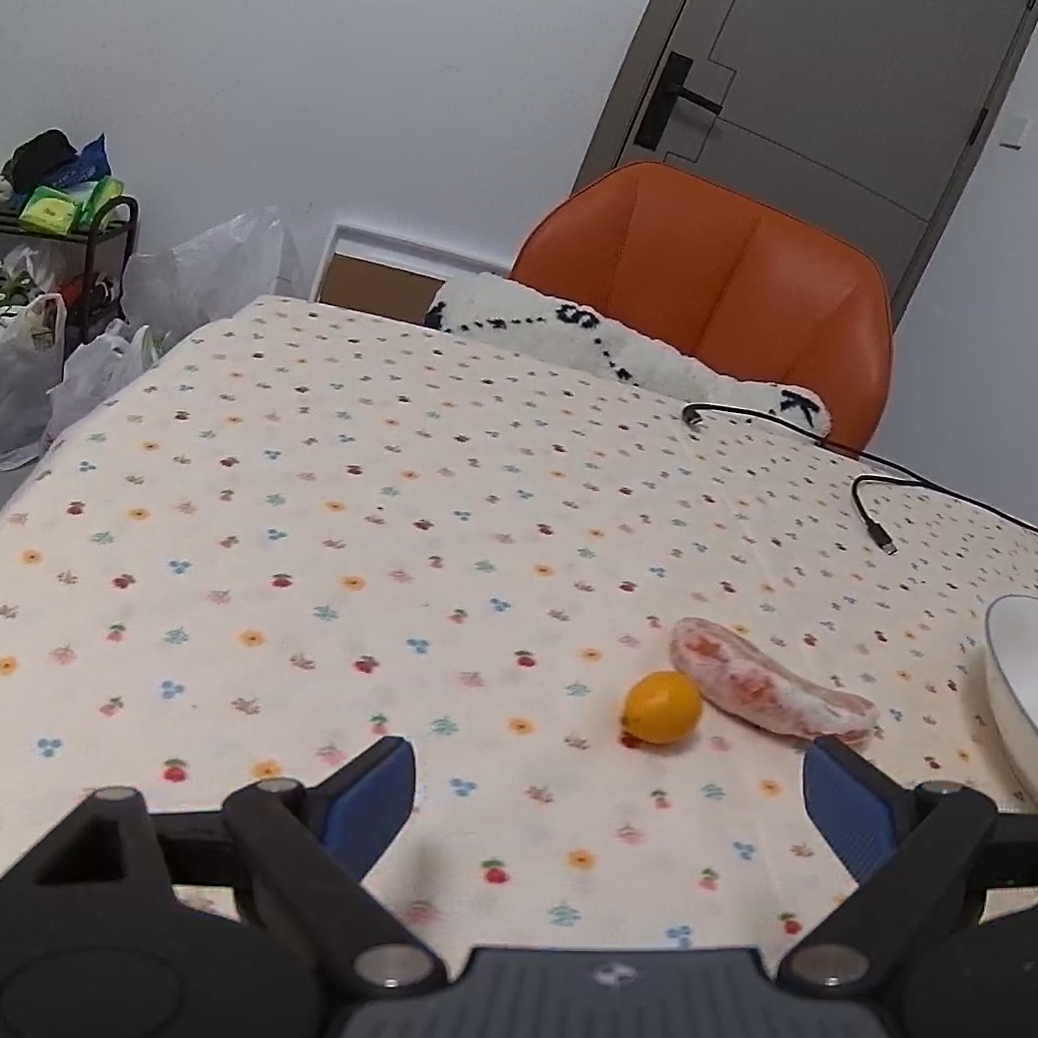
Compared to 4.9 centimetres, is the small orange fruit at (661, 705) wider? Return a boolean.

false

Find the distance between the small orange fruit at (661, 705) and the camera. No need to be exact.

23 centimetres

